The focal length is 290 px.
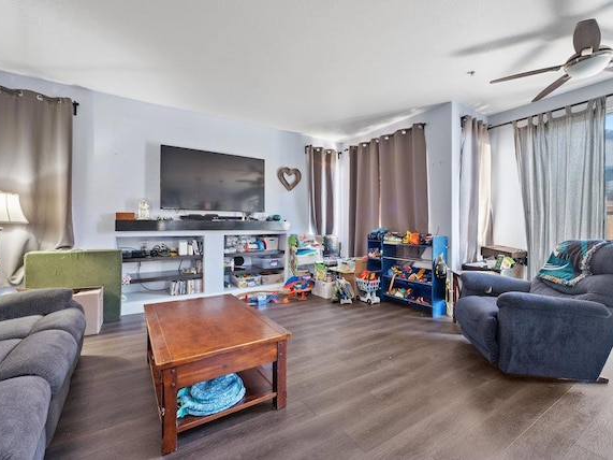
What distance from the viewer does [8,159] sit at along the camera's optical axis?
2.92 metres

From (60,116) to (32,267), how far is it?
1.60 meters

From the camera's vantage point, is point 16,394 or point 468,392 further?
point 468,392

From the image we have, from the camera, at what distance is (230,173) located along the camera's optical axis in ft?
13.6

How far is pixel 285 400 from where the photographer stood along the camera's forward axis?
5.45 feet

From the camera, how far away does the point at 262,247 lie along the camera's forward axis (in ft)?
14.4

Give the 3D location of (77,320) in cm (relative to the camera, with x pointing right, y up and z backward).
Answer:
(-146, -58, -188)

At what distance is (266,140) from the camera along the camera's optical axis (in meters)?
4.53

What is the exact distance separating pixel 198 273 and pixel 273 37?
2860mm

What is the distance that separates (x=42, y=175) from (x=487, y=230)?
5.32m

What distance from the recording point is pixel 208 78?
9.92ft

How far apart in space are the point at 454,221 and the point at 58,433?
3823mm

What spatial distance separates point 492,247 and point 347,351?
264 cm

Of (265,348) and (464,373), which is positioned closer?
(265,348)

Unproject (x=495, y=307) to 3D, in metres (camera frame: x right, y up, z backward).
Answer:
(1.44, -0.59, -2.16)

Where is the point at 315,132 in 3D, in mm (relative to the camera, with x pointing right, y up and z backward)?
(149, 1602, -4764)

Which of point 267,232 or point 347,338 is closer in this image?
point 347,338

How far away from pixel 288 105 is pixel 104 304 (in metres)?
3.09

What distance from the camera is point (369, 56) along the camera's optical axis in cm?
257

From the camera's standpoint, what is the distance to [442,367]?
6.93ft

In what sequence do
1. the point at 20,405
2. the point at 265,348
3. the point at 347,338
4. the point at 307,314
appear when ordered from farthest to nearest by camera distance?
the point at 307,314 > the point at 347,338 > the point at 265,348 > the point at 20,405

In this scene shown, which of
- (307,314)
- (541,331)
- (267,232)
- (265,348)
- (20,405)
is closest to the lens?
(20,405)

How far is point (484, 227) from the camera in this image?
12.6 feet
